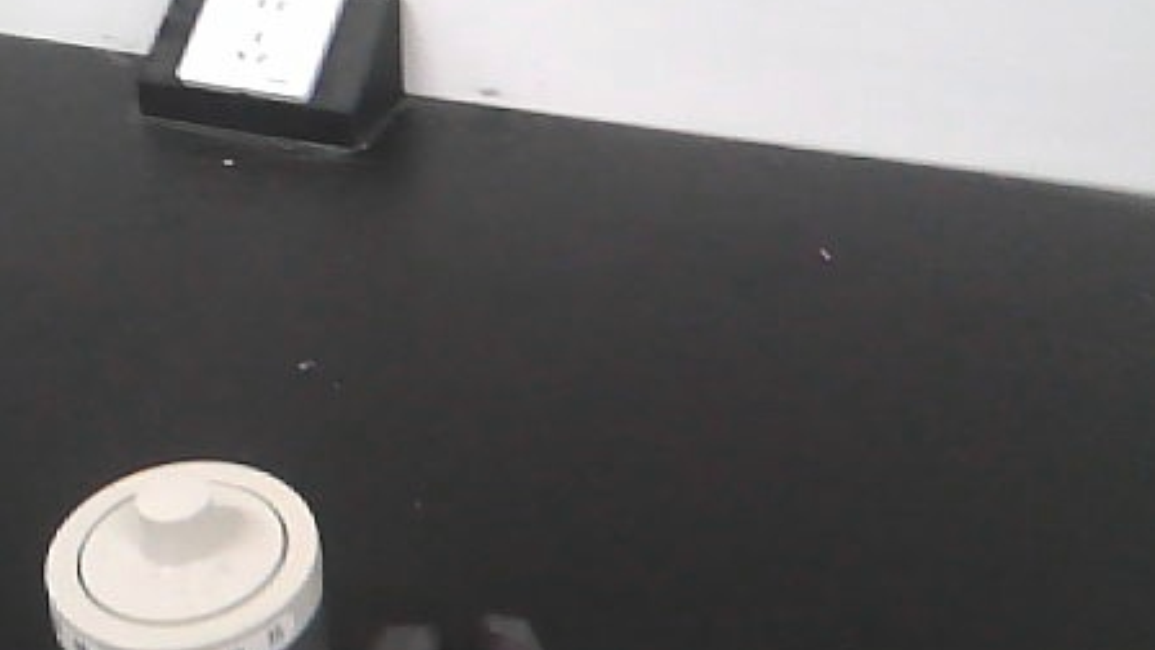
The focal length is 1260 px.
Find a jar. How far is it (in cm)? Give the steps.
Pixel: (186, 568)
Endpoints: (61, 644), (320, 615)
Apparent size = √((320 - 61)² + (644 - 615)²) = 261 px
Physical size ≈ 7.3 cm
Depth = focal length × physical size / apparent size = 1260 × 7.3 / 261 = 35.2 cm
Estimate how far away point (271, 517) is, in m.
0.384
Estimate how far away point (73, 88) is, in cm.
83.4
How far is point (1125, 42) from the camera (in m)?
0.687
